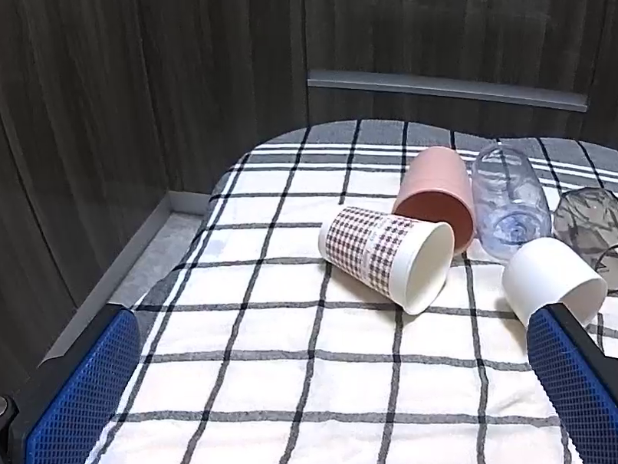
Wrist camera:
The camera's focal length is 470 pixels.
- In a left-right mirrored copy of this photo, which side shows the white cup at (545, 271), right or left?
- Left
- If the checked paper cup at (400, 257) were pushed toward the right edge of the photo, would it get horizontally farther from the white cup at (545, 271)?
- No
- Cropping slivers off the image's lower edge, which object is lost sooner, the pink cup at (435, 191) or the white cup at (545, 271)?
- The white cup
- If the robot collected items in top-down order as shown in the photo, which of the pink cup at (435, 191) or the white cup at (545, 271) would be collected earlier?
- The pink cup
